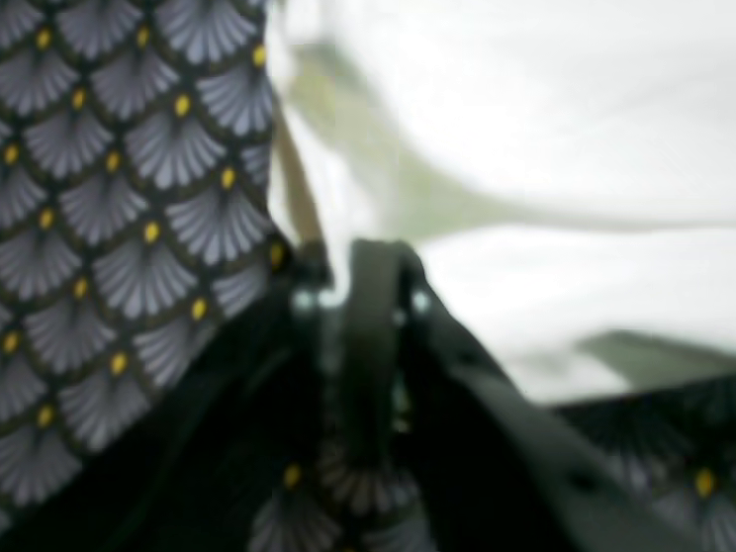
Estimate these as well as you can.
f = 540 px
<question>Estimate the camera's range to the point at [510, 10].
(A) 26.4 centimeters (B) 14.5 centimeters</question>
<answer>(B) 14.5 centimeters</answer>
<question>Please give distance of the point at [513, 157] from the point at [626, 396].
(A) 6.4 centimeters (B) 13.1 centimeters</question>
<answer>(A) 6.4 centimeters</answer>
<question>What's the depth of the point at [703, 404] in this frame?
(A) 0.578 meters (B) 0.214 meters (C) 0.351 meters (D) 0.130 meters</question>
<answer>(D) 0.130 meters</answer>
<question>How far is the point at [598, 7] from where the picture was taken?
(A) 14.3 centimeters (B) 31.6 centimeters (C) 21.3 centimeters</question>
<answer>(A) 14.3 centimeters</answer>
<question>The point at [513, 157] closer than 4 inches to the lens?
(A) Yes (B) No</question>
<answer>(B) No</answer>
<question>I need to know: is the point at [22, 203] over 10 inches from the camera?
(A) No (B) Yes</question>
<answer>(A) No</answer>
